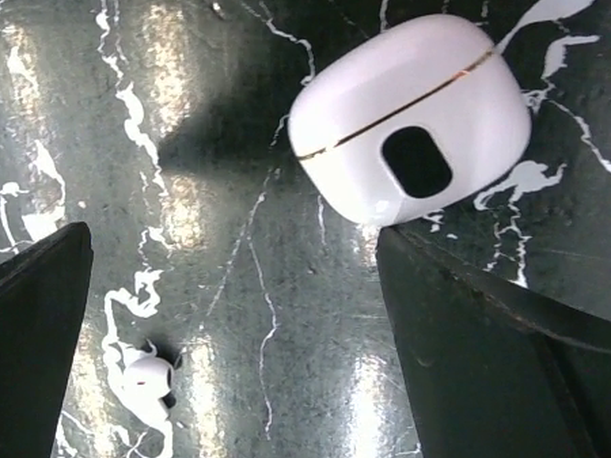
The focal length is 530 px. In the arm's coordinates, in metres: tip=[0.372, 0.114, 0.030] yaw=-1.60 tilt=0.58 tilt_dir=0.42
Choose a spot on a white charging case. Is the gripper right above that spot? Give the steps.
White charging case: pixel (413, 122)
Going straight down, the gripper lands at: (247, 203)
Gap right in the picture ≈ 0.045 m
Gap up in the picture ≈ 0.035 m
Picture right, in the arm's axes = (cos(yaw), sin(yaw)) = (cos(-1.60), sin(-1.60)) = (-0.029, -1.000)
Picture up, in the arm's axes = (-sin(yaw), cos(yaw)) = (1.000, -0.029)
Move = gap right * picture right + gap up * picture up = 0.045 * (-0.029, -1.000) + 0.035 * (1.000, -0.029) = (0.034, -0.046) m
Target = tip + move = (0.372, 0.114) + (0.034, -0.046) = (0.406, 0.068) m
Length of the move = sqrt(0.034^2 + (-0.046)^2) = 0.057 m
Lined up (within 0.02 m)? 0.057 >= 0.02, so no
